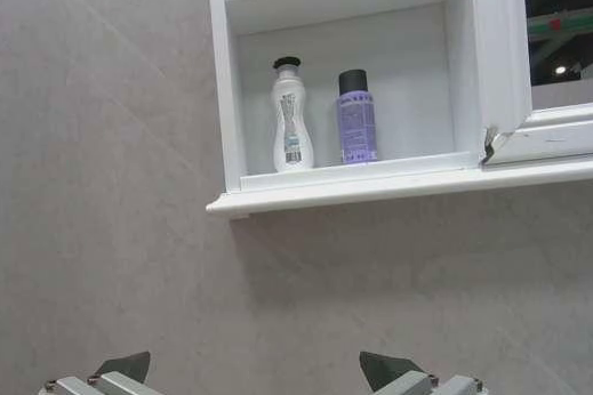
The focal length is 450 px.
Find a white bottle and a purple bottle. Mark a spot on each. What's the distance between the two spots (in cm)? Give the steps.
White bottle: at (293, 147), depth ≈ 55.0 cm
Purple bottle: at (357, 117), depth ≈ 54.1 cm
Difference in the image plane ≈ 8.4 cm
Depth difference = 55.0 - 54.1 = 0.9 cm
Straight-line distance = √(difference in the image plane² + depth difference²) = √(8.4² + 0.9²) = 8.4 cm
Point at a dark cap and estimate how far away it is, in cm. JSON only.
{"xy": [353, 80], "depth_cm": 54.3}
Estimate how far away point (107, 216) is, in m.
0.670
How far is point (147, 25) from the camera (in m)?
0.647
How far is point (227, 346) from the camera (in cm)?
64.3
